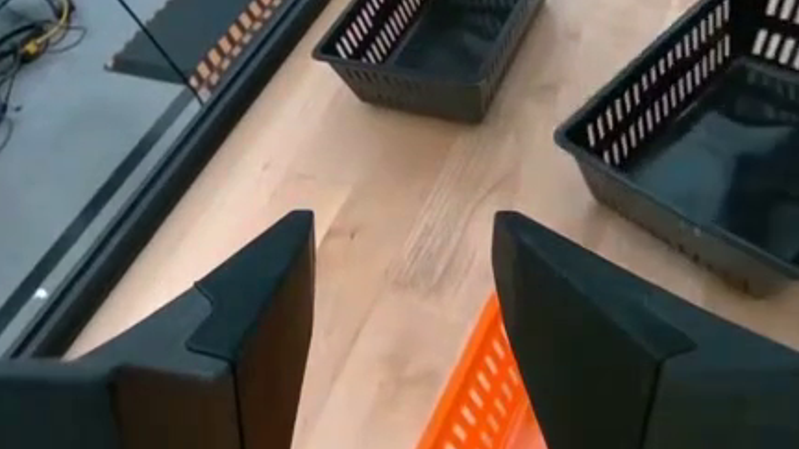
Nearest to the fingers out of the orange basket seen at 483,433 and the black basket seen at 417,47? Format: JSON
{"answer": "orange basket"}
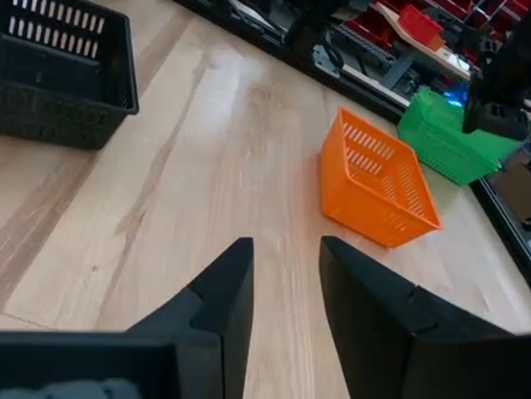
Nearest to the fingers out of the orange basket seen at 375,195 and the black basket seen at 36,58? Format: JSON
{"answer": "orange basket"}
